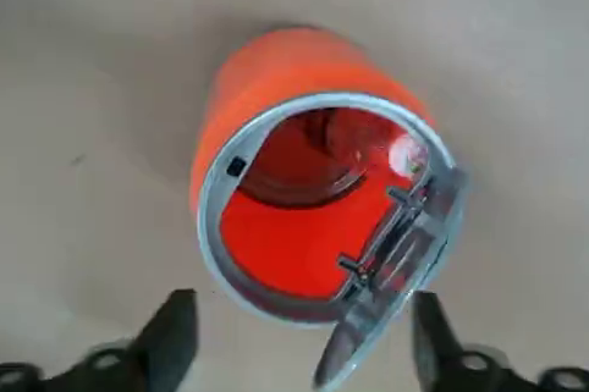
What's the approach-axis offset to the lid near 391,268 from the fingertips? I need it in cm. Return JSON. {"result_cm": 12.5}
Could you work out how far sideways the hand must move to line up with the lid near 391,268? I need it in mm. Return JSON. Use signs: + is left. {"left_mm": -42}
